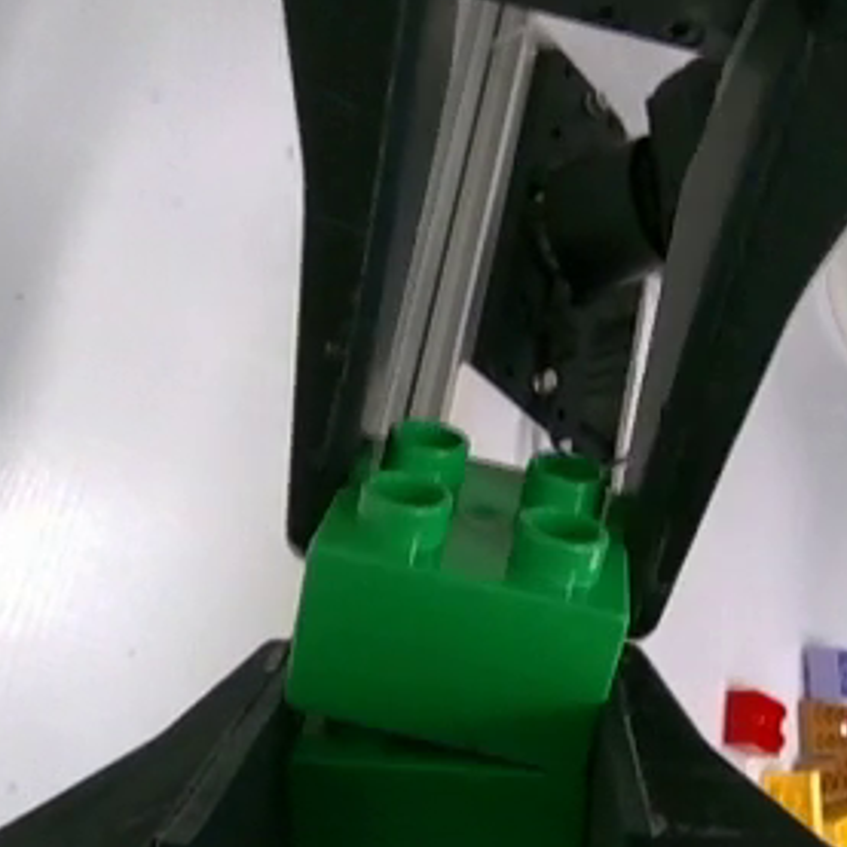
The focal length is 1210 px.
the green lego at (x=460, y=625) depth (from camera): 12 cm
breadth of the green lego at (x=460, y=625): 3 cm
